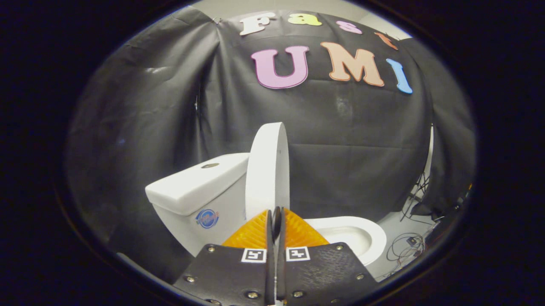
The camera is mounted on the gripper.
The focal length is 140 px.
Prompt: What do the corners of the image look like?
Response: Black, outside the round fisheye view

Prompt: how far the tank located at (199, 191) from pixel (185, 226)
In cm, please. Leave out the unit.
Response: 7.5

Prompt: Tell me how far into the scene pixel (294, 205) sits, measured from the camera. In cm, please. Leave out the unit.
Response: 78.6

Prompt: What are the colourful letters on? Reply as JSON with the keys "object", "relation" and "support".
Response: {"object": "colourful letters", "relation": "on", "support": "black cloth backdrop"}

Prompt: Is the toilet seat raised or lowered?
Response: Raised

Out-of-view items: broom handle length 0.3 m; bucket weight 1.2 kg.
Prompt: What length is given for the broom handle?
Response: 0.3 m

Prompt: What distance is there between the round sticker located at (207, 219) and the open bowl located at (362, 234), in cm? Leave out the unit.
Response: 50.0

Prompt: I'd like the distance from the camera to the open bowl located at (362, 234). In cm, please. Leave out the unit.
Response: 36.1

